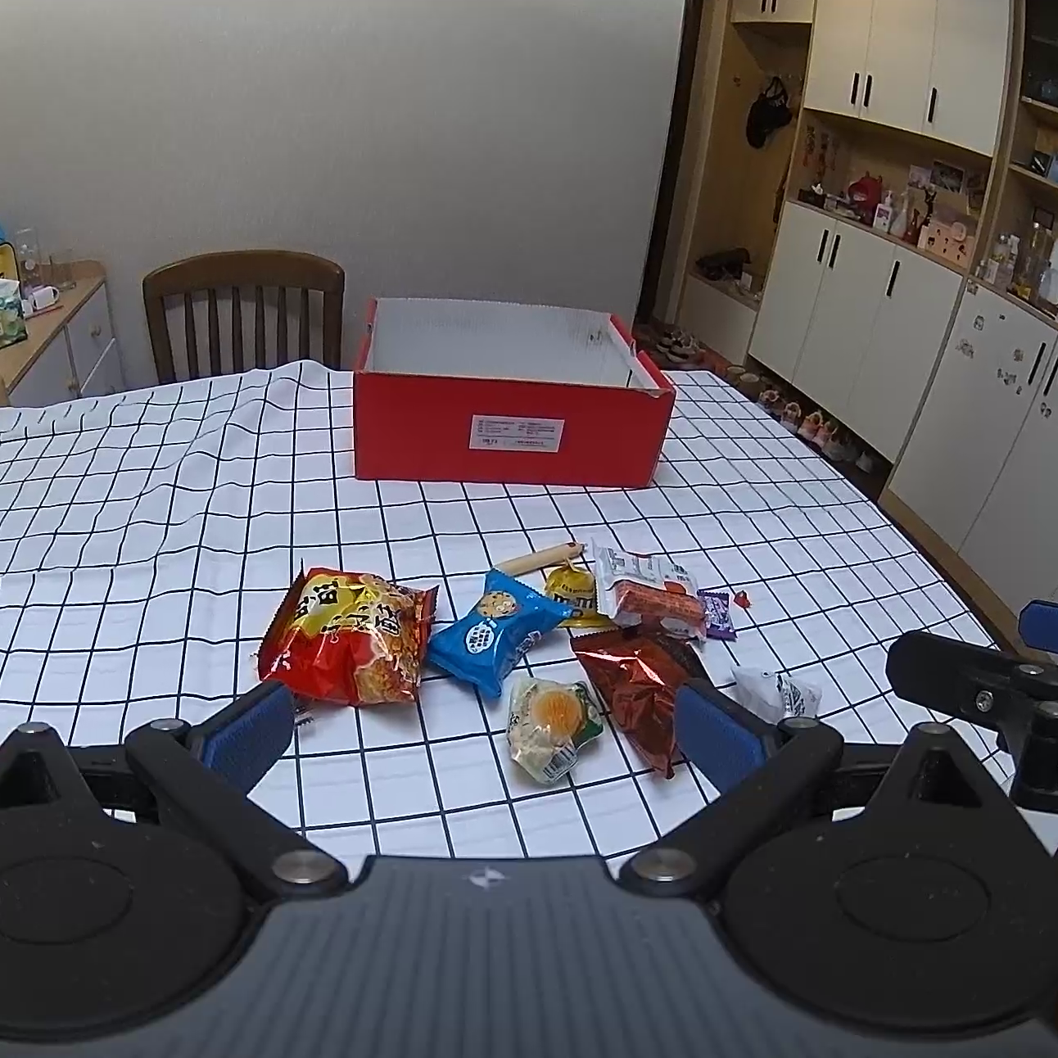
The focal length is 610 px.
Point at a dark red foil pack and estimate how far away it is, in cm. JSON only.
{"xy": [639, 667], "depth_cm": 34.1}
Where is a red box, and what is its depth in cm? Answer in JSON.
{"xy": [466, 391], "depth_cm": 50.0}
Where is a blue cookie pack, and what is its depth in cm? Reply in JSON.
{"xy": [480, 649], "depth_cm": 38.1}
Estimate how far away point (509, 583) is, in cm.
43.2
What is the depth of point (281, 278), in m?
1.14
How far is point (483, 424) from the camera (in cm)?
52.4
